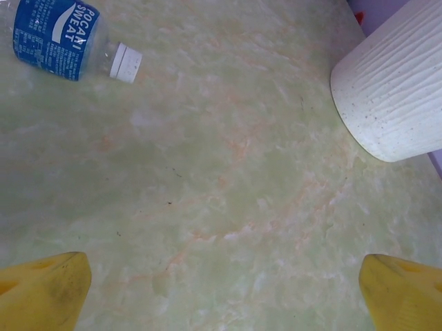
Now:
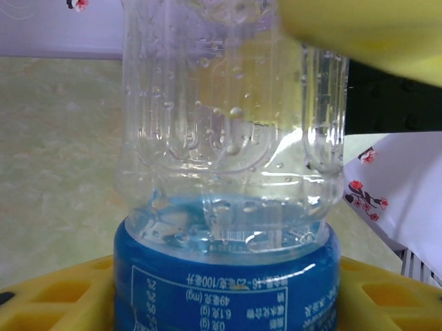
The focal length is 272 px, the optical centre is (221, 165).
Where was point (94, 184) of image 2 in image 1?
[219, 78]
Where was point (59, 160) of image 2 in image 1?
[193, 45]
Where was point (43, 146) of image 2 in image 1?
[182, 28]
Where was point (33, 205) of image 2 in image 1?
[170, 79]
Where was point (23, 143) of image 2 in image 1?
[167, 19]
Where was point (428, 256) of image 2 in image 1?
out of view
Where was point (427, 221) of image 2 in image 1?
out of view
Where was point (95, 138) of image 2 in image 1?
[225, 36]
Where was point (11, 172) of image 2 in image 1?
[156, 42]
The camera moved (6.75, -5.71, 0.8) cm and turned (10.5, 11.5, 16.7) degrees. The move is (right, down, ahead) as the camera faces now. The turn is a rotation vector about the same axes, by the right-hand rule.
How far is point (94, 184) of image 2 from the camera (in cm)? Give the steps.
In image 1: (219, 78)
Lens distortion: small
With the camera's turn undone = (219, 78) rotated by (-10.5, -11.5, -16.7) degrees = (148, 140)
Parallax in x = 148 − 94 = 54 px
Pixels from centre = 148 − 221 = -73 px
Depth = (focal length × move right − pixels from centre × move ahead) / parallax = (272 × 6.75 − (-73) × 0.8) / 54 = (1836 − (-58.4)) / 54 = 1894.4 / 54 = 35.1 cm
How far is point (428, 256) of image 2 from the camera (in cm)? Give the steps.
In image 1: out of view, so can't triangulate
Depth by eye ≈ 65.6 cm
